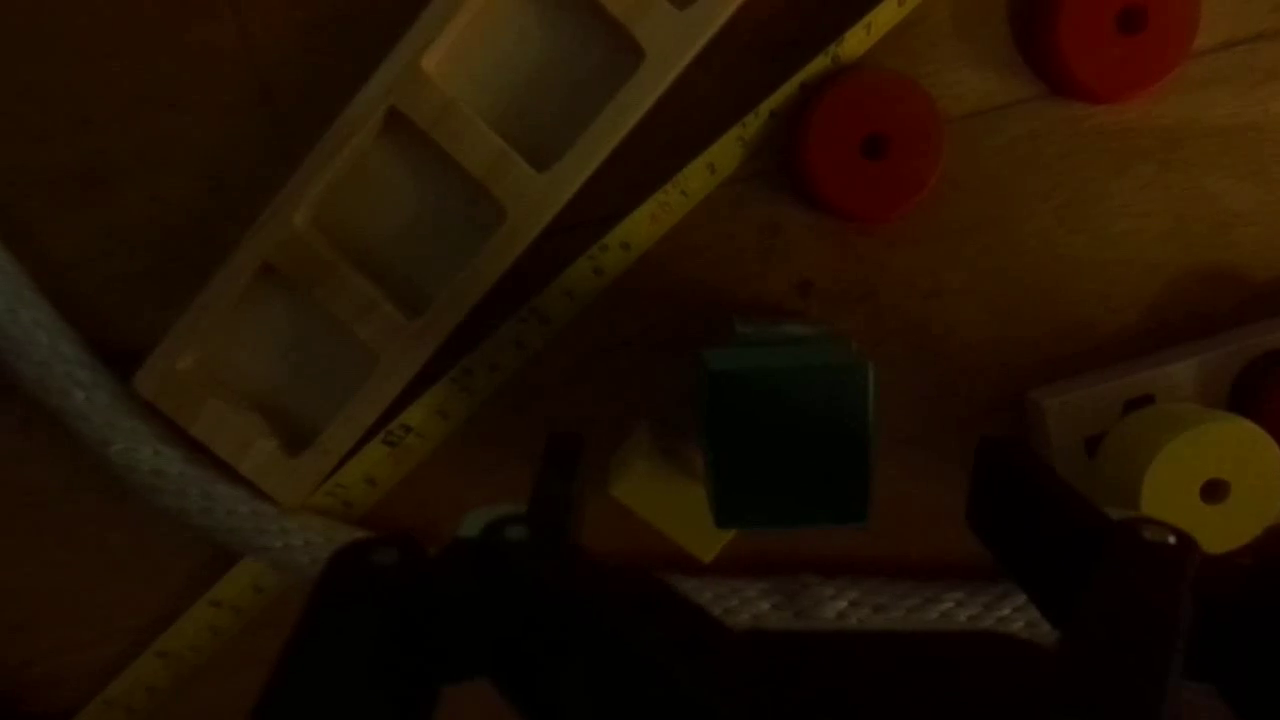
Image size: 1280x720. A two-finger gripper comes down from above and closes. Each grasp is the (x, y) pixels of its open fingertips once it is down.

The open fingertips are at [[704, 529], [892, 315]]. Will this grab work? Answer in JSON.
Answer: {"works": true}

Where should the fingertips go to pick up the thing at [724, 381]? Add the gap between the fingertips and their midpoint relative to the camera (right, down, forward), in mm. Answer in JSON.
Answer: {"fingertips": [[651, 410], [882, 400]], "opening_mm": 55, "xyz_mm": [29, 10, 175]}

